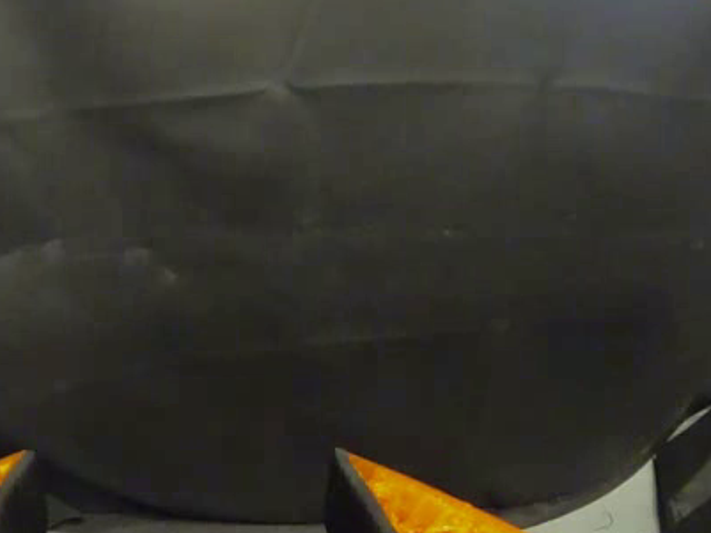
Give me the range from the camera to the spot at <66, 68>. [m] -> about 0.495 m
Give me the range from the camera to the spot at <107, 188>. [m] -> about 0.575 m
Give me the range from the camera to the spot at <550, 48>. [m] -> about 0.610 m
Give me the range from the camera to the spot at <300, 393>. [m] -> about 0.812 m
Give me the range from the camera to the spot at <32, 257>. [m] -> about 0.577 m
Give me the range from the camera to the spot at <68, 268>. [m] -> about 0.602 m
